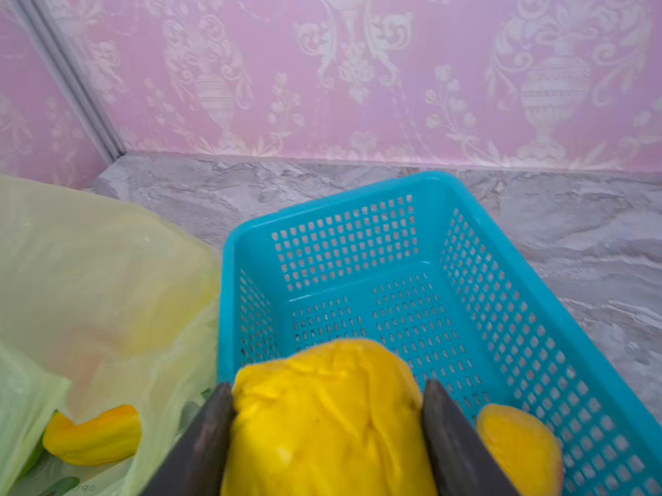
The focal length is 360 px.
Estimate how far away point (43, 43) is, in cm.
70.6
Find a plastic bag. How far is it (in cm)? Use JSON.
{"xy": [72, 318], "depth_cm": 26.1}
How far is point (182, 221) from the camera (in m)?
0.603
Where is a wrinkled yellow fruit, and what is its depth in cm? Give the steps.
Location: (327, 450)
Edge pixels: (231, 432), (422, 432)
Span in the image = 422 − 231 = 191 px
True span ≈ 4.1 cm
Distance from the camera = focal length × true span / span in the image = 360 × 4.1 / 191 = 7.7 cm
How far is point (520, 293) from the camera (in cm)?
29.6
